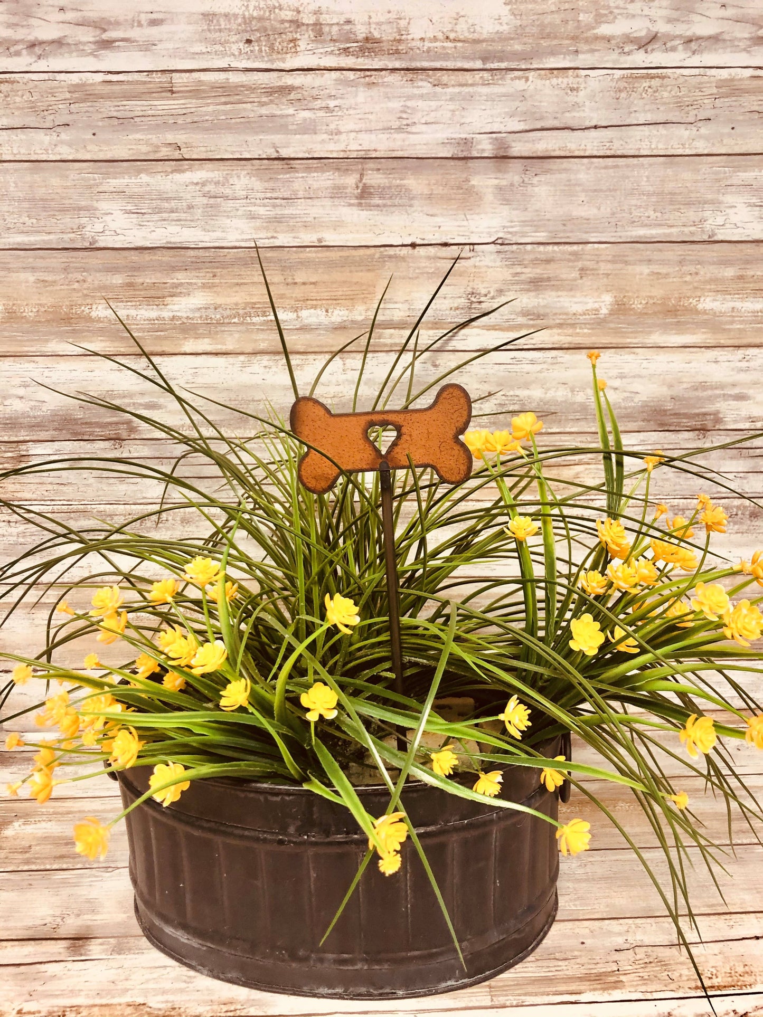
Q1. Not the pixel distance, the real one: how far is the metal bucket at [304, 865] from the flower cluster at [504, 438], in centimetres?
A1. 32.9

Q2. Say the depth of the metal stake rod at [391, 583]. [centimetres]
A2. 76.7

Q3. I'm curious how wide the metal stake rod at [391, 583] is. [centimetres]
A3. 0.7

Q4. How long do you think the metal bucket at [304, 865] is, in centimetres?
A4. 29.6

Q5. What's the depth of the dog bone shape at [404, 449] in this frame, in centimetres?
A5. 76.0

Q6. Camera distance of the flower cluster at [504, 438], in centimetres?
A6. 83.7

